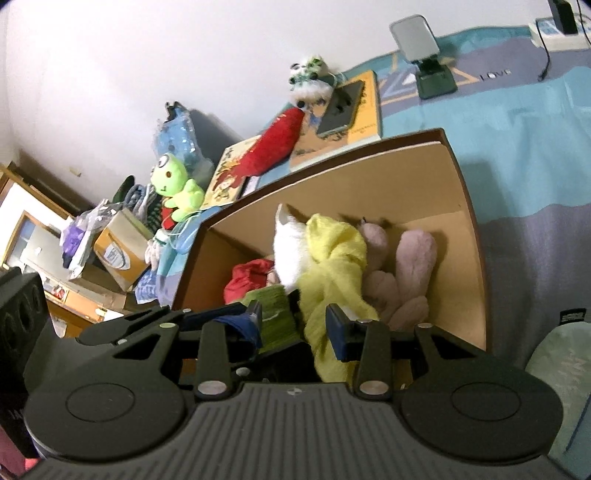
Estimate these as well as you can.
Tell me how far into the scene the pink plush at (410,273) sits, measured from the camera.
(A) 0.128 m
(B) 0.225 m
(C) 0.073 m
B
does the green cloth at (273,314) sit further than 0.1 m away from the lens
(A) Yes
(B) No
A
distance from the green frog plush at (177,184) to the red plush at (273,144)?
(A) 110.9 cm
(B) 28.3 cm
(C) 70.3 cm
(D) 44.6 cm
B
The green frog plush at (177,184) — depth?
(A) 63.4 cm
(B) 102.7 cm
A
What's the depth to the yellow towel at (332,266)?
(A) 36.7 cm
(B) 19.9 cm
B
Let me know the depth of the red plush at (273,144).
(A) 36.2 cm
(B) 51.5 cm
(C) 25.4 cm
B
